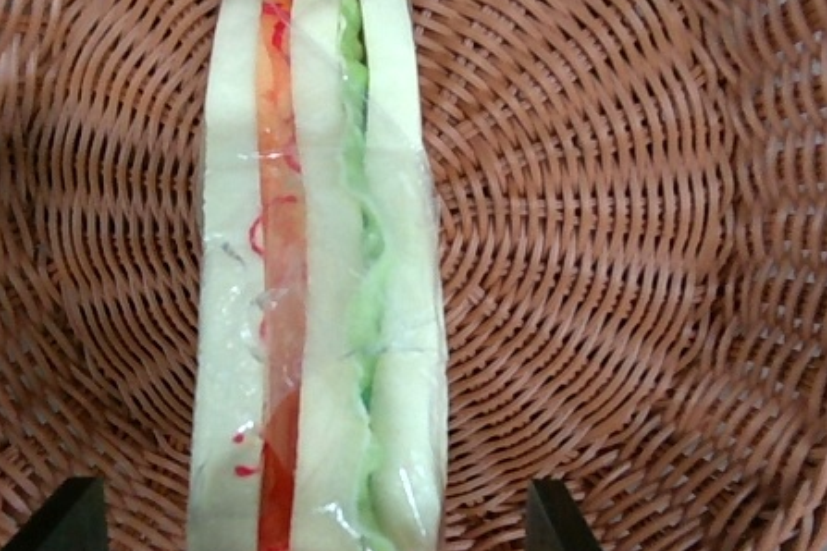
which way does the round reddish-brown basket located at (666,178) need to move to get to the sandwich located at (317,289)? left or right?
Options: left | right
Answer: left
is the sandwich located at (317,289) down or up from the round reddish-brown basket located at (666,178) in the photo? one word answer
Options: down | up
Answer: down
